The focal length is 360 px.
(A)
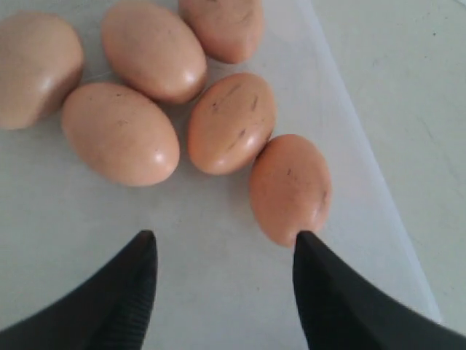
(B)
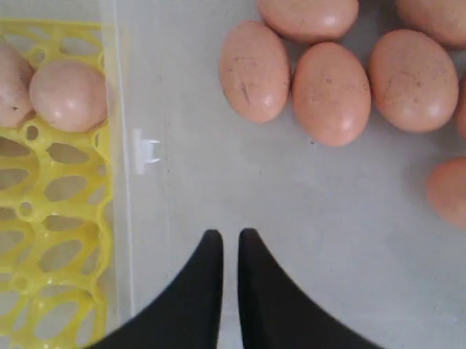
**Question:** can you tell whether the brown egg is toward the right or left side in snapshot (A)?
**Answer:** Left.

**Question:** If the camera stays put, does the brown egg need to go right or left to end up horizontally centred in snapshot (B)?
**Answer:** Left.

